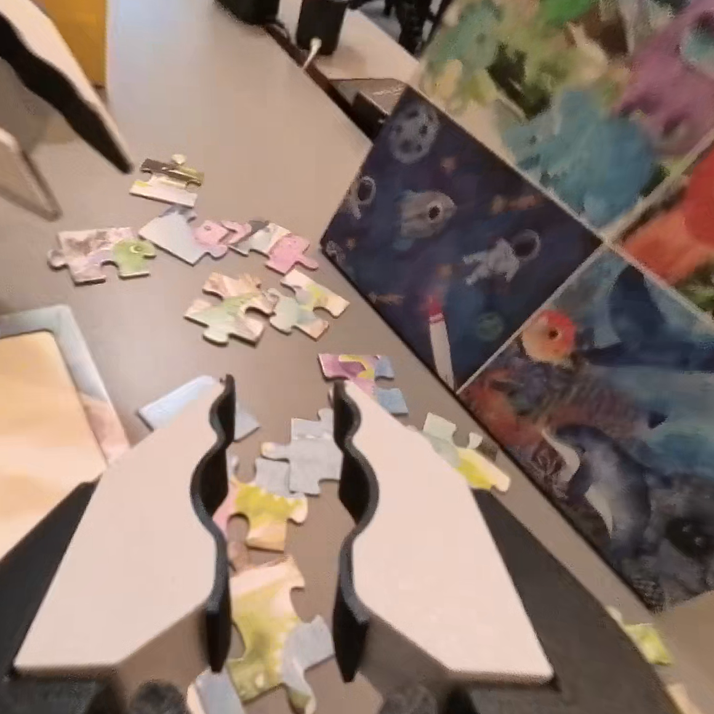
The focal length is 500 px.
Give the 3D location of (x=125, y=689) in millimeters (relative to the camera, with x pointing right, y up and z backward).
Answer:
(-29, -42, -54)

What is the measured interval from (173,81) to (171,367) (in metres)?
0.33

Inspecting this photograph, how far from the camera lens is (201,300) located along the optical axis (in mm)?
302

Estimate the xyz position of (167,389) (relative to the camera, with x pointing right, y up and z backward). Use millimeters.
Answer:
(-104, -19, -255)

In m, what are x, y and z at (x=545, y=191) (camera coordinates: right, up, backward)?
(0.091, 0.079, -0.283)

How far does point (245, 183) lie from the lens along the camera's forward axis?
1.326 ft

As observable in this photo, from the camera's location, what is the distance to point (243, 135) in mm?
448

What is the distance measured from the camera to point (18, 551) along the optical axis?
0.07 m

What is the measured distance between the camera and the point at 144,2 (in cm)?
56.3

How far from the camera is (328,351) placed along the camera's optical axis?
0.31 meters

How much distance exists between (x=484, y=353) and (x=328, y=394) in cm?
9.4

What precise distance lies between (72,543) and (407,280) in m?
0.28

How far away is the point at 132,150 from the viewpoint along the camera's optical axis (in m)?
0.39

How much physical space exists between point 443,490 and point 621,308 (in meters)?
0.21

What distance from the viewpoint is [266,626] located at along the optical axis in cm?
19.1

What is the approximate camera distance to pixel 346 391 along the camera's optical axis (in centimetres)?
12.7
